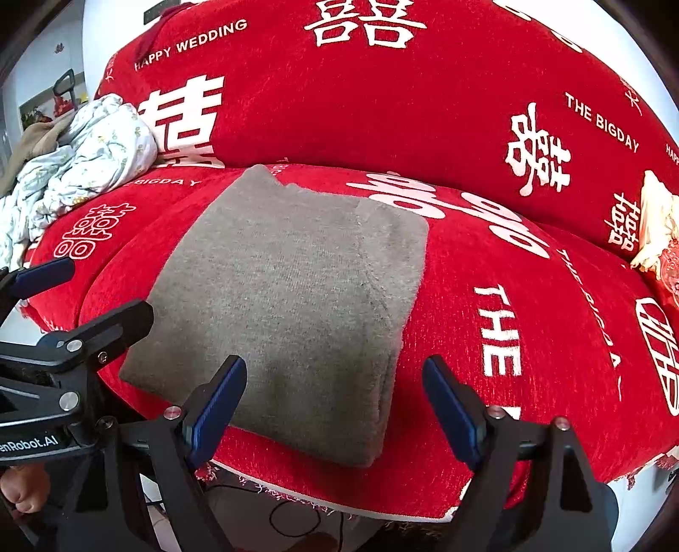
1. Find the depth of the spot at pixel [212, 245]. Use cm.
19.0
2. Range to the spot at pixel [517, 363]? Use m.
0.182
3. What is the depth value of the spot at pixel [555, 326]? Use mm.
209
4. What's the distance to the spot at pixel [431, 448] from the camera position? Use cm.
15.5
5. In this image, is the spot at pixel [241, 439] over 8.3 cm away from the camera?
Yes
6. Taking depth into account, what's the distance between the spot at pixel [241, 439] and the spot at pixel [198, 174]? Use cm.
60.5
